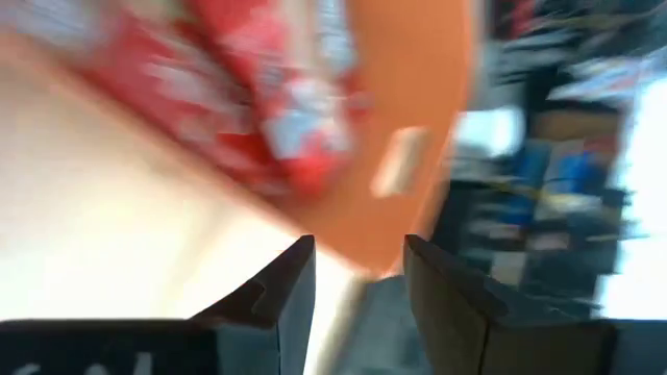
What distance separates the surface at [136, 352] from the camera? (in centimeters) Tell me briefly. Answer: From where the picture was taken, the surface at [136, 352] is about 3.4 cm away.
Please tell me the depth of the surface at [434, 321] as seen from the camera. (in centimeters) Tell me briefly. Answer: From the viewpoint of this photo, the surface at [434, 321] is 8.2 cm away.
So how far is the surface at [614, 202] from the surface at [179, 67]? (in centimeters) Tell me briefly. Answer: The estimated distance from the surface at [179, 67] to the surface at [614, 202] is 312.1 cm.
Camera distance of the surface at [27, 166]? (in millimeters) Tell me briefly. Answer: The surface at [27, 166] sits 144 mm from the camera.
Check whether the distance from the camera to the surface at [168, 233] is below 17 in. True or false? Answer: true
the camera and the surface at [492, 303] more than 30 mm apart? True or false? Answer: true
